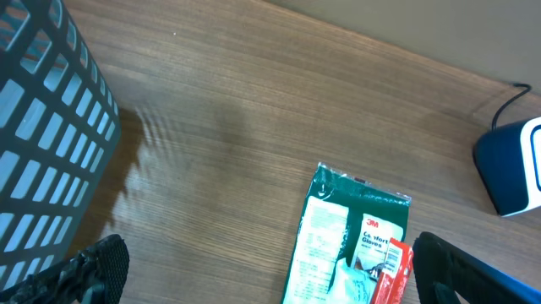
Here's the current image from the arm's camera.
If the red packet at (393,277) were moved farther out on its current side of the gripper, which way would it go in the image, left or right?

right

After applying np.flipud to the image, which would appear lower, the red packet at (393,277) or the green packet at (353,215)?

the green packet

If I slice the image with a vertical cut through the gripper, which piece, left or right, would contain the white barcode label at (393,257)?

right

